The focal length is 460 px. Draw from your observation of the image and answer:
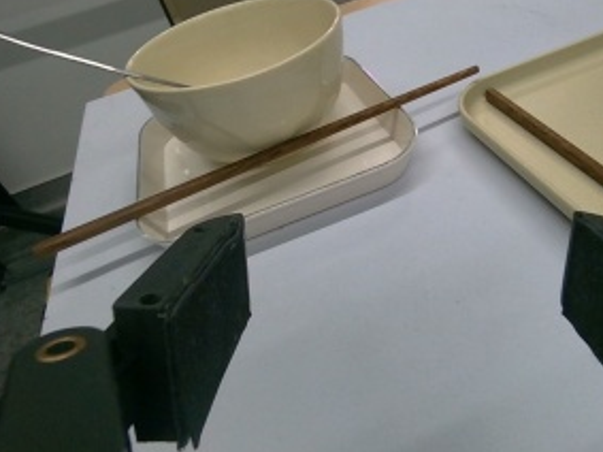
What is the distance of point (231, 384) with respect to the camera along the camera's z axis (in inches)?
7.04

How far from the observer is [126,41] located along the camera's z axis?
1316 mm

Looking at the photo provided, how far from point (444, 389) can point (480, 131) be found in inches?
5.34

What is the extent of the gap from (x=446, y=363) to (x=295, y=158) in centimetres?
15.1

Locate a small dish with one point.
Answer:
(333, 173)

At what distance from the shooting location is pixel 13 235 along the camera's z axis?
4.888 ft

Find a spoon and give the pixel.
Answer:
[43, 50]

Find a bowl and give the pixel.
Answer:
[248,65]

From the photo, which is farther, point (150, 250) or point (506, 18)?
point (506, 18)

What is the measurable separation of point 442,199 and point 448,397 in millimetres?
99

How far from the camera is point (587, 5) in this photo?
1.058ft

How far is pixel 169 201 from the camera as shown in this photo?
0.241 m

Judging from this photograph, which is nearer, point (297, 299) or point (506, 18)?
point (297, 299)

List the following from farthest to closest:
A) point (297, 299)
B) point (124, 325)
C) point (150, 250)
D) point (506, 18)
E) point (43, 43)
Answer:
point (43, 43) > point (506, 18) > point (150, 250) > point (297, 299) > point (124, 325)

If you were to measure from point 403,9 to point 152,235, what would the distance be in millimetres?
307

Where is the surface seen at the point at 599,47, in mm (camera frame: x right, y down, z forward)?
(186, -111, 263)

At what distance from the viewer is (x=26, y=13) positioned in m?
1.225

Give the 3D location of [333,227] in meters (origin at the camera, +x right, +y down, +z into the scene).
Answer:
(0.016, 0.000, 0.225)

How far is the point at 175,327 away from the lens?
7.0cm

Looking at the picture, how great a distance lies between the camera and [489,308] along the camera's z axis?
168 mm
